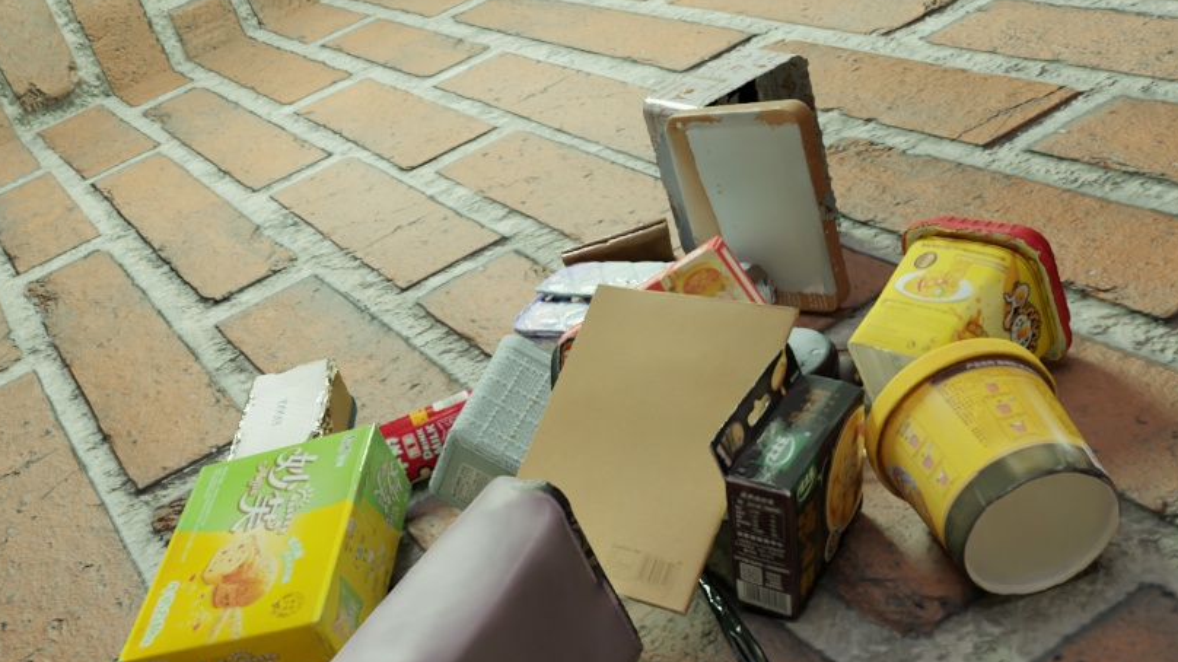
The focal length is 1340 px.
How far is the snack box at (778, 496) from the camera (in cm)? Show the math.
Edges: (854, 384), (736, 600)
Actual span: about 15.1 cm
Apparent span = sqrt((854 - 736)^2 + (600 - 384)^2) = 246 px
Depth = focal length * actual span / apparent span = 1340 * 15.1 / 246 = 82.3 cm
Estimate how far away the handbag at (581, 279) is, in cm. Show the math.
Edges: (513, 328), (765, 277)
Actual span: about 21.4 cm
Apparent span = sqrt((765 - 513)^2 + (328 - 277)^2) = 257 px
Depth = focal length * actual span / apparent span = 1340 * 21.4 / 257 = 111.6 cm
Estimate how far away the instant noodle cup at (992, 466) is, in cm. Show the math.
Edges: (927, 352), (1060, 584)
Actual span: about 15.7 cm
Apparent span = sqrt((1060 - 927)^2 + (584 - 352)^2) = 267 px
Depth = focal length * actual span / apparent span = 1340 * 15.7 / 267 = 78.8 cm
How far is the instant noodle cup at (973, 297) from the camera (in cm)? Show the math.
Edges: (848, 344), (1065, 297)
Actual span: about 15.5 cm
Apparent span = sqrt((1065 - 848)^2 + (344 - 297)^2) = 222 px
Depth = focal length * actual span / apparent span = 1340 * 15.5 / 222 = 93.6 cm
